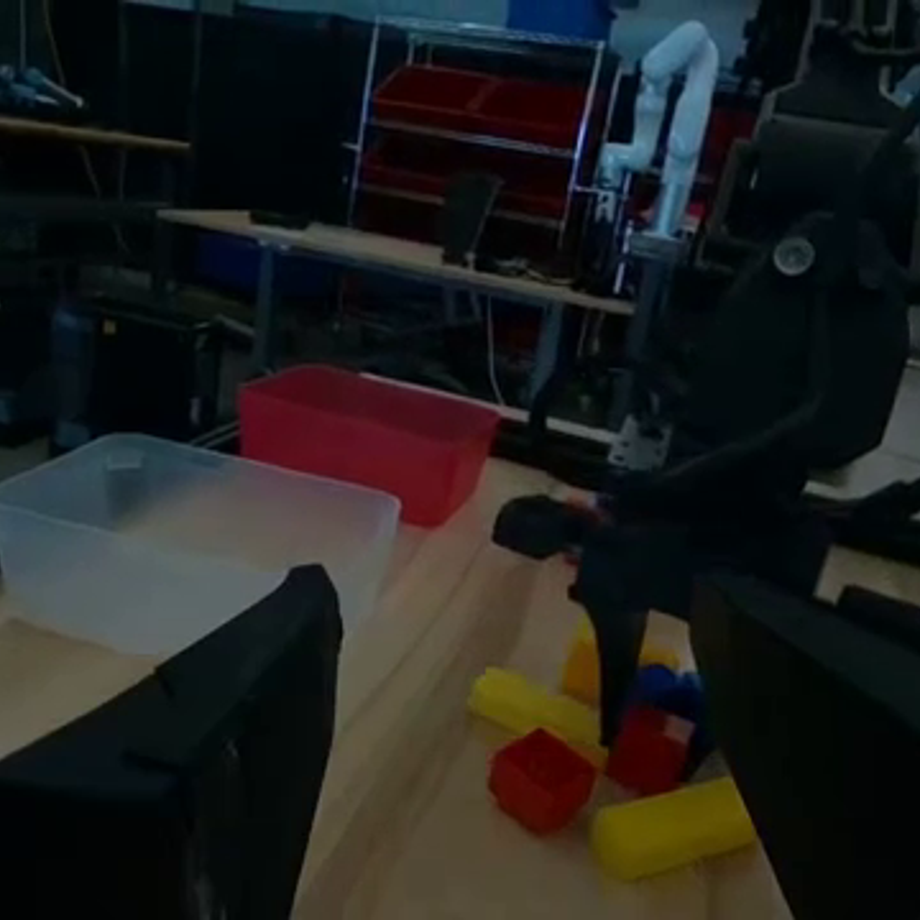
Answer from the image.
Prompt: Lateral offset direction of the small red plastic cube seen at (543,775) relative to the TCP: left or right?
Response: Right

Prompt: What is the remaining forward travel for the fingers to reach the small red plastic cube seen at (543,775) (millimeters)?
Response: 179 millimeters

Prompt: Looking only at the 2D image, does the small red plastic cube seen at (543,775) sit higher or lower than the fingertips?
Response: Lower

